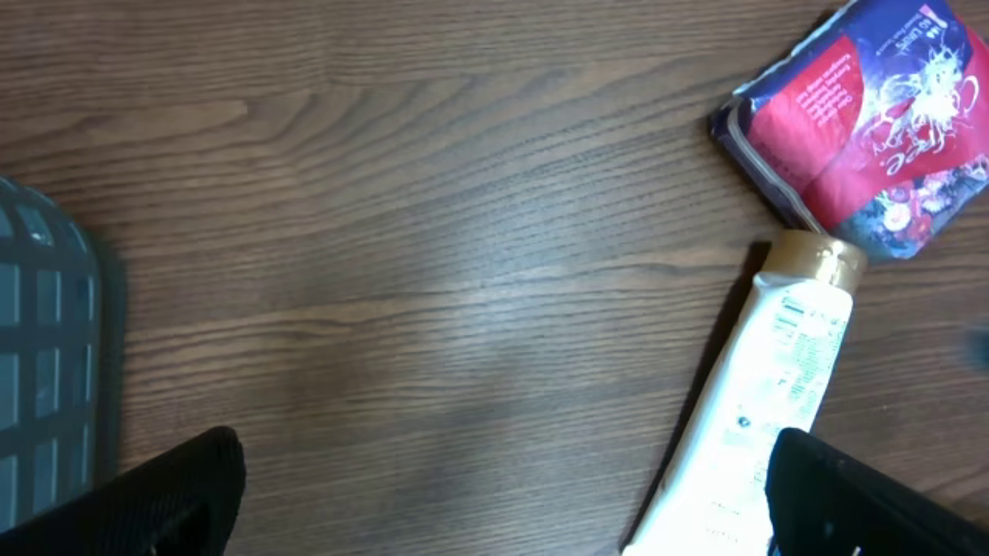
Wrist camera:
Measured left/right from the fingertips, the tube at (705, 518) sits 11.6cm right.
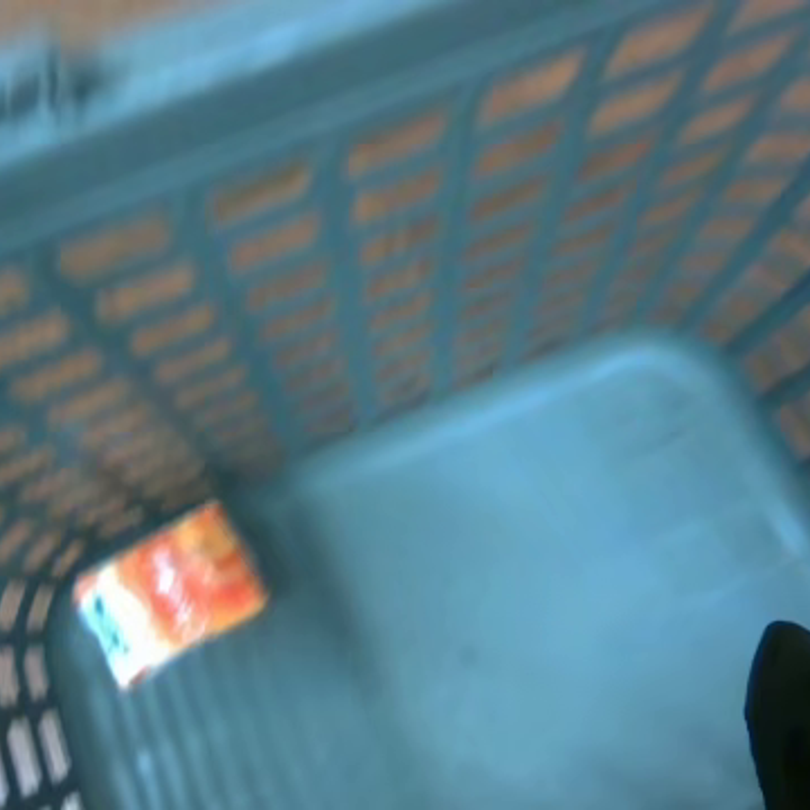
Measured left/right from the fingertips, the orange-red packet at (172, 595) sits 7.9cm left.
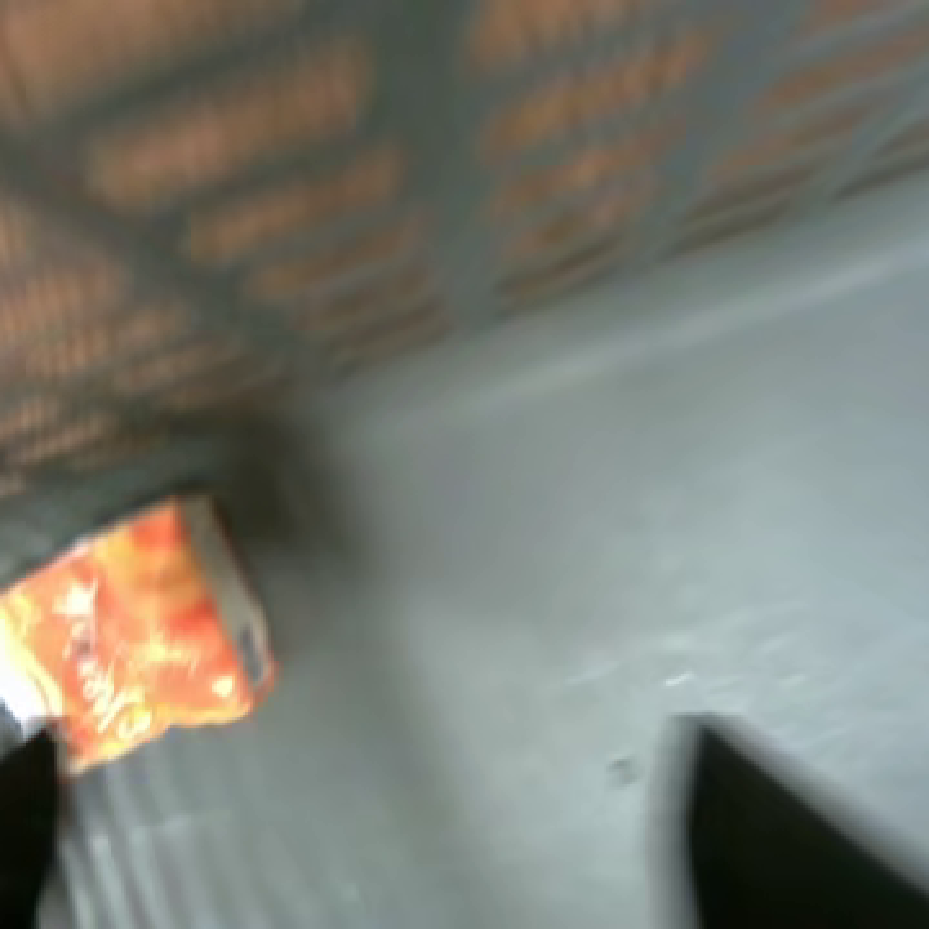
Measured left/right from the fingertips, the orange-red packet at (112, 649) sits 5.7cm left.
